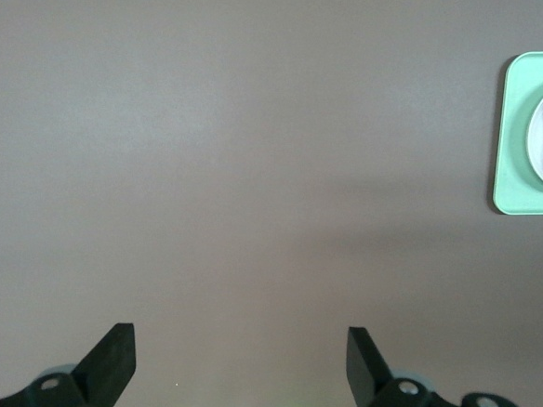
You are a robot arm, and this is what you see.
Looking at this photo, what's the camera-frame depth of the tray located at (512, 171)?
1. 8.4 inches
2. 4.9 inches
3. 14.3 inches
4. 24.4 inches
4
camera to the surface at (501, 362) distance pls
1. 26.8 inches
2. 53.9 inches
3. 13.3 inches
1
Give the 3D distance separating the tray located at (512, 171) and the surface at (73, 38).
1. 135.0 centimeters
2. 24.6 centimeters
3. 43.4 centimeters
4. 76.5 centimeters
4
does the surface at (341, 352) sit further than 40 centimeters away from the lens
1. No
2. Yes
2
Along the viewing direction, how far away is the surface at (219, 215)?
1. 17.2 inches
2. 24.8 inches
2
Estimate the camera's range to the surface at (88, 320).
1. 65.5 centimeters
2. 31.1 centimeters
1
